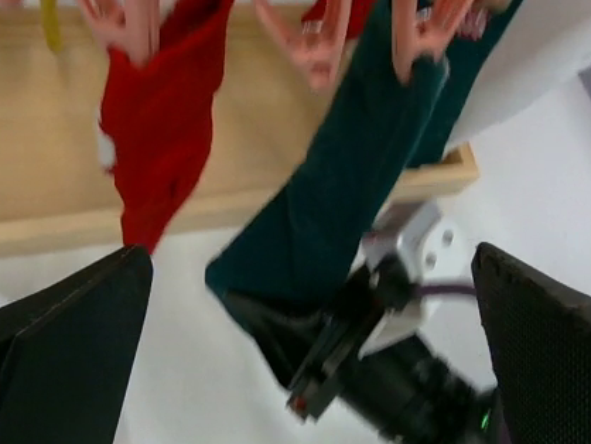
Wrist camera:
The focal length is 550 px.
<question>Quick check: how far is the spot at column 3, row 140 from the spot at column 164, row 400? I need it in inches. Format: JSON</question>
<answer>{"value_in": 11.3}</answer>
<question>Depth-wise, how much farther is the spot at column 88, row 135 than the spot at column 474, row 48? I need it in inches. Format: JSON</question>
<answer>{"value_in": 6.9}</answer>
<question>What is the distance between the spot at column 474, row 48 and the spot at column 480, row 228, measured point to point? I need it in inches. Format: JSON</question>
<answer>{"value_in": 12.0}</answer>
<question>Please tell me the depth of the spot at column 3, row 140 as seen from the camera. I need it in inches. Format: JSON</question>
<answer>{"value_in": 20.6}</answer>
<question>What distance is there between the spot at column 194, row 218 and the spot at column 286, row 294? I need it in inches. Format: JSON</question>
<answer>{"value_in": 7.4}</answer>
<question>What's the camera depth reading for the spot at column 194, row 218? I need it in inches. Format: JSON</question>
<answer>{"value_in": 20.1}</answer>
